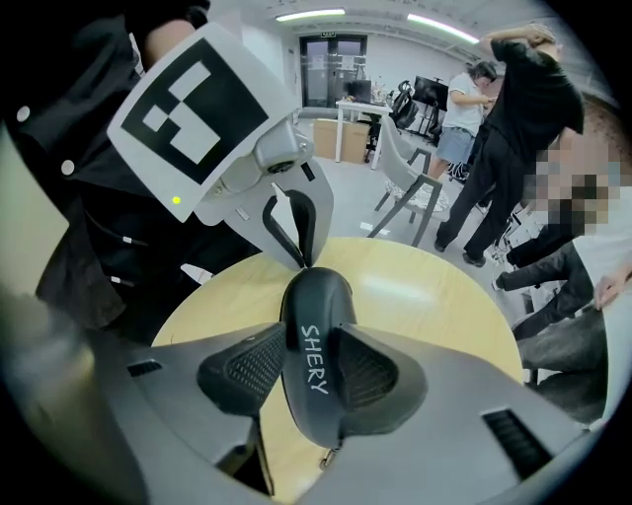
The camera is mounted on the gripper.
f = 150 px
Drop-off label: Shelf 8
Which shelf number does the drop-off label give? Shelf 8
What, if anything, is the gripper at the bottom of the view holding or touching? It is gripping a dark, rounded case with white lettering on it.
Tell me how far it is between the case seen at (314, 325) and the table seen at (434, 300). about 5.7 in
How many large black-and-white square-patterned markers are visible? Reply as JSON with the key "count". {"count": 1}
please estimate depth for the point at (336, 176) about 65.9 in
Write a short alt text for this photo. Two grippers at a round wooden table
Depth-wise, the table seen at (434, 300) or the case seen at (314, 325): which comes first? the case
